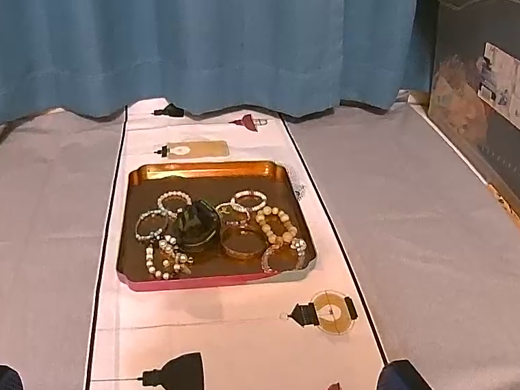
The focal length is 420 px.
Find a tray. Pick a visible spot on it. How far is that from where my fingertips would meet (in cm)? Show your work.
Where the fingertips would meet: at (197, 353), depth ≈ 13.1 cm
Tray: at (215, 183), depth ≈ 66.7 cm
Ahead = object depth − fingertip depth = 66.7 − 13.1 = 53.6 cm
Right of the fingertips ≈ 2.6 cm
Down from the fingertips ≈ -13.1 cm
Straight-line distance = √(ahead² + right² + down²) = √(53.6² + 2.6² + (-13.1)²) = 55.2 cm
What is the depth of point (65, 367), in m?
0.429
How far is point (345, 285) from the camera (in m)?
0.500
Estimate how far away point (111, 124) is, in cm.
83.9
